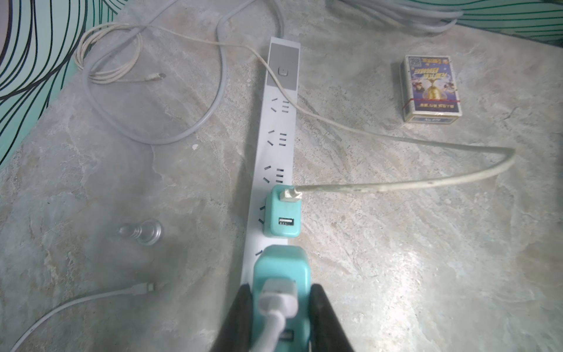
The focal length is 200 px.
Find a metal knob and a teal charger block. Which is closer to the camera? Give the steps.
Metal knob: pixel (147, 231), depth ≈ 22.5 cm
Teal charger block: pixel (282, 220), depth ≈ 15.9 cm
Compare the depths: 15.9 < 22.5
Closer: teal charger block
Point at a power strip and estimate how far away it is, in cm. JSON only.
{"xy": [276, 132], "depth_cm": 23.5}
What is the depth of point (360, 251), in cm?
22.6
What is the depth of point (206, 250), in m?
0.234
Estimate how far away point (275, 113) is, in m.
0.242
